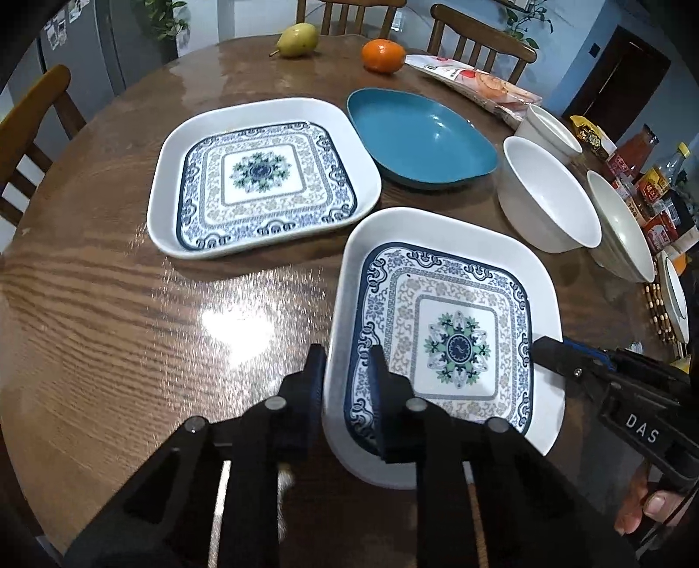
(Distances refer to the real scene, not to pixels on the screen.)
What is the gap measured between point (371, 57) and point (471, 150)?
0.199 meters

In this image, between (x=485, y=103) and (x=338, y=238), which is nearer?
(x=338, y=238)

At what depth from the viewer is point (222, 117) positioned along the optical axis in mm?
175

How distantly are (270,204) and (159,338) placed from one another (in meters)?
0.105

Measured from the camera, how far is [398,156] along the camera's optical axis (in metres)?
0.198

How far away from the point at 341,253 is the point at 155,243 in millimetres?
107

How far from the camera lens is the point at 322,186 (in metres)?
0.171

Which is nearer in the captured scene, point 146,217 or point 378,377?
point 378,377

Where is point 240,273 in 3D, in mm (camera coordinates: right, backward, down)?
(-61, -140, -7)

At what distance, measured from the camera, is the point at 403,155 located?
200 millimetres

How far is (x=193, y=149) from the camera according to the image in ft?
0.559

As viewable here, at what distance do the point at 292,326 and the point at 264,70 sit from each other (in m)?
0.339

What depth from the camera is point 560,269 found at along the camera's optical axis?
0.187 metres

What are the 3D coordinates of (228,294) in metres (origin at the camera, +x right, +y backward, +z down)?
(-0.066, -0.134, 0.005)

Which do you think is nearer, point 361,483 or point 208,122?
point 361,483

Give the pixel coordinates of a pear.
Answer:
(297,39)

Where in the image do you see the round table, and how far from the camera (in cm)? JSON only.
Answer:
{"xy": [130, 306], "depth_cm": 11.9}

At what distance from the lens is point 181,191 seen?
153 millimetres

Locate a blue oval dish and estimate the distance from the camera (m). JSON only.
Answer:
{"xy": [419, 135], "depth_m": 0.218}

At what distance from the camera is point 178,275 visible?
0.436 ft
